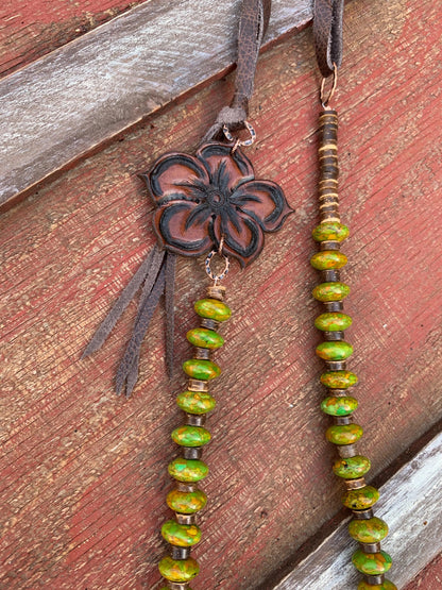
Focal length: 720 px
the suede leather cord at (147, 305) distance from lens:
253 millimetres
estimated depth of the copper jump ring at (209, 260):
261 millimetres
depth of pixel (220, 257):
266 millimetres
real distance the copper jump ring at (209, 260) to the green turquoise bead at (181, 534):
95 millimetres
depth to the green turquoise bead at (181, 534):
240 millimetres
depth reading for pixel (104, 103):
244 millimetres
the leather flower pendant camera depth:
258 millimetres
